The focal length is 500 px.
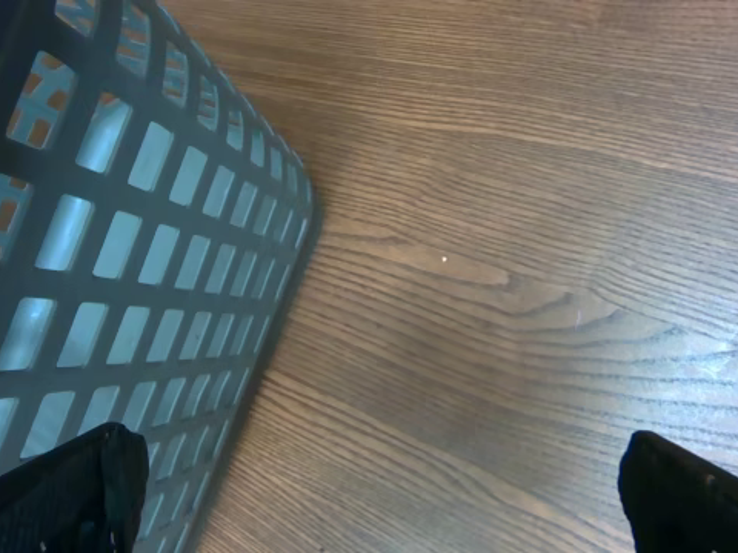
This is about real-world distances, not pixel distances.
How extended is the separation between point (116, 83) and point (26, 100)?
0.03 meters

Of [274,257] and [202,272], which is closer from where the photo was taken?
[202,272]

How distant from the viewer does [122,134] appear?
17.5 cm

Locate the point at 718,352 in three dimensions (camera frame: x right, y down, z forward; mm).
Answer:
(196, 43, 274)

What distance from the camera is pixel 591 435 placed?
291 mm

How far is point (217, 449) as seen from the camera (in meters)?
0.33

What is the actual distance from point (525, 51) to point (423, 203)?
12.5 centimetres

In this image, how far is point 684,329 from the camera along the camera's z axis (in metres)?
0.28

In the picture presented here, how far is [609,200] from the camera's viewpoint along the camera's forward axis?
12.08 inches

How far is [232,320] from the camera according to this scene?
0.28 meters

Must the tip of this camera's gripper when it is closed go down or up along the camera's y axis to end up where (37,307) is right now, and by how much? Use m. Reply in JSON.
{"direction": "up", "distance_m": 0.023}

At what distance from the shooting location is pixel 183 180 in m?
0.21

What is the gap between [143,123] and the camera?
18.2 cm

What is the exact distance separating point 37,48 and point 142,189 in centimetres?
6.1

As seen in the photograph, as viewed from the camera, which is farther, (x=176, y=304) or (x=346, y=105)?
(x=346, y=105)

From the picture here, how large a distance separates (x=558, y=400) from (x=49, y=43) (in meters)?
0.30

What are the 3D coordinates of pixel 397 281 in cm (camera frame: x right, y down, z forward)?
(2.0, 0.4, 34.7)

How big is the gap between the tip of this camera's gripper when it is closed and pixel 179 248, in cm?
16.0

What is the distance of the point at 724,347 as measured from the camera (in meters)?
0.27

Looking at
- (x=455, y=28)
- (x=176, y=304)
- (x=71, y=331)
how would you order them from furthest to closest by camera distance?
(x=455, y=28) → (x=176, y=304) → (x=71, y=331)

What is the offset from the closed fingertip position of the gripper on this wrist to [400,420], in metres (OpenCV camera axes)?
(0.020, 0.062, 0.237)

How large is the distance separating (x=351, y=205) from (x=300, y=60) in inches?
5.30

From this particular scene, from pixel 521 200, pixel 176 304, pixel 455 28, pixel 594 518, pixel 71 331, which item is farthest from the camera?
pixel 455 28

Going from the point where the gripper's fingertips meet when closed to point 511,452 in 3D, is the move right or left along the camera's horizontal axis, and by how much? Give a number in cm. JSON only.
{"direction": "right", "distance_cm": 8.7}

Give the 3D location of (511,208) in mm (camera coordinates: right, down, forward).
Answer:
(94, -45, 328)

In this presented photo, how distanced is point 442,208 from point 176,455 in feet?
0.74
